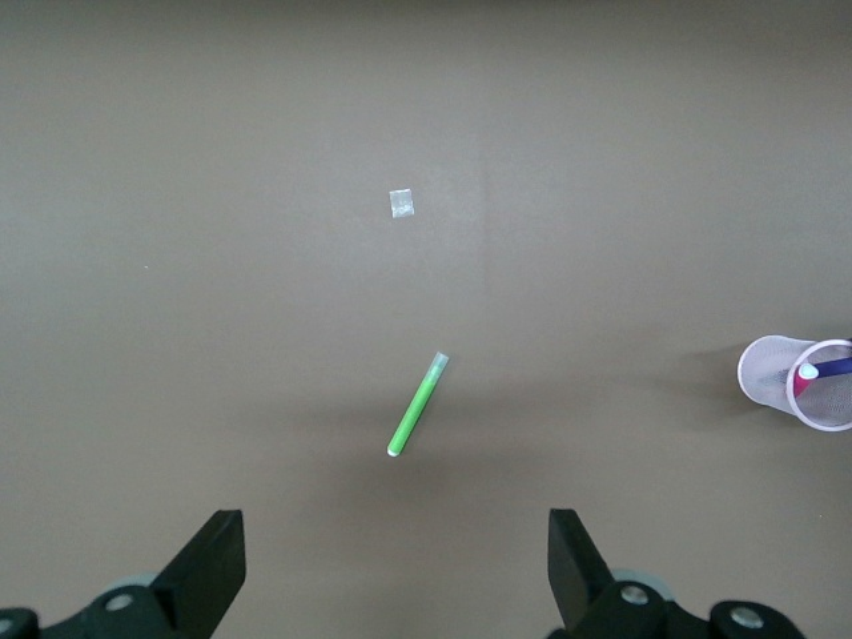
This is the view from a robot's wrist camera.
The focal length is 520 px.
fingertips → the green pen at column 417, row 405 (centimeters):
42
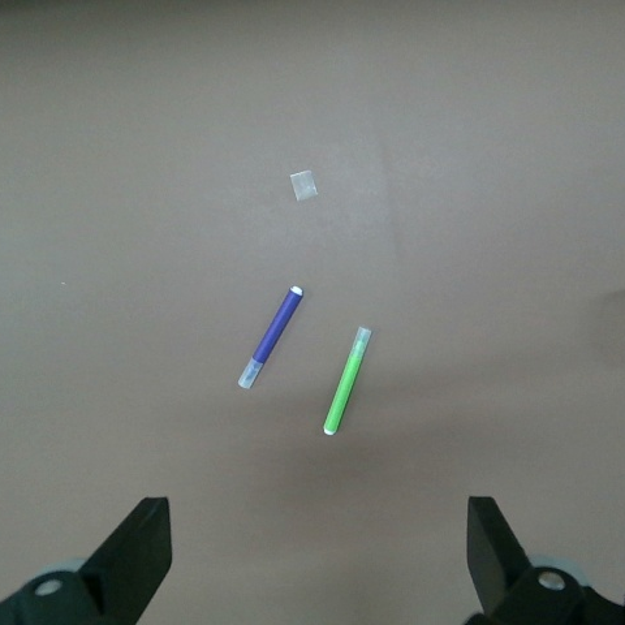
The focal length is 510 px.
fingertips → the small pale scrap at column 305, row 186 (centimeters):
45
